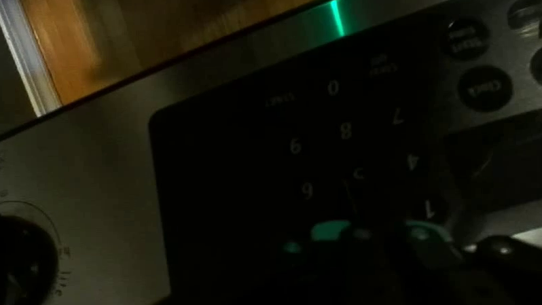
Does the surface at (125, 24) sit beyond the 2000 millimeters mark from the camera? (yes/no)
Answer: No
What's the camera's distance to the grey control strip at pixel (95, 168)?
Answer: 209 millimeters
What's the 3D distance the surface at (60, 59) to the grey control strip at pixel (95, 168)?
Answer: 991 millimeters
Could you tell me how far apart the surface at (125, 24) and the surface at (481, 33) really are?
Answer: 989 millimeters
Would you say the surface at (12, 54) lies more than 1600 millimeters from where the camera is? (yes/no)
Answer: No
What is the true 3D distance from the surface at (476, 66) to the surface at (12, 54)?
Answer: 1040 millimeters
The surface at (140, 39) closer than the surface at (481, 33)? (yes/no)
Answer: No
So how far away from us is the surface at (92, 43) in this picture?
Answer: 1082 millimeters
